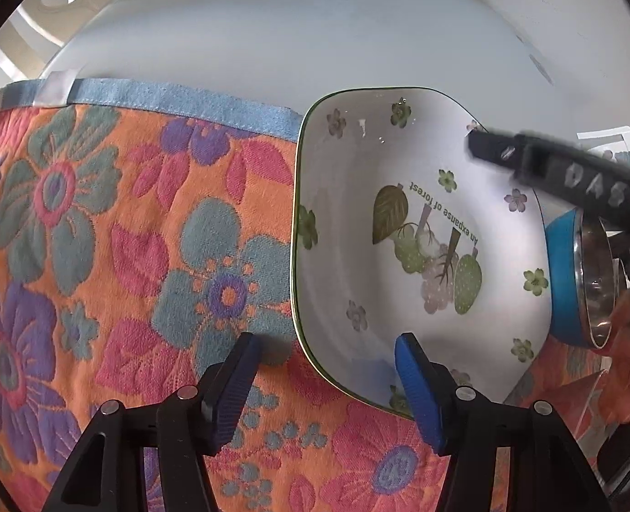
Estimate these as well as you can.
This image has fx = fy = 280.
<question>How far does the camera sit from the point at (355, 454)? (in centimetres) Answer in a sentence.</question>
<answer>Looking through the camera, the point at (355, 454) is about 12.2 centimetres away.</answer>
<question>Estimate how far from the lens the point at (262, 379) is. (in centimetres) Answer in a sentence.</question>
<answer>The z-distance from the camera to the point at (262, 379) is 11.7 centimetres.</answer>
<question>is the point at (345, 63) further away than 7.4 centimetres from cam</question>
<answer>Yes.</answer>
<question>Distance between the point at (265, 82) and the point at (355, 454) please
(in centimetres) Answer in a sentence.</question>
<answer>The distance separating the point at (265, 82) and the point at (355, 454) is roughly 22.5 centimetres.</answer>
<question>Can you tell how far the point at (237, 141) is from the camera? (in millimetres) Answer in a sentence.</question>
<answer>The z-distance from the camera to the point at (237, 141) is 136 millimetres.</answer>
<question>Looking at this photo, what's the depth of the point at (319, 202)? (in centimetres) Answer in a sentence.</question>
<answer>Measured from the camera, the point at (319, 202) is 11.5 centimetres away.</answer>
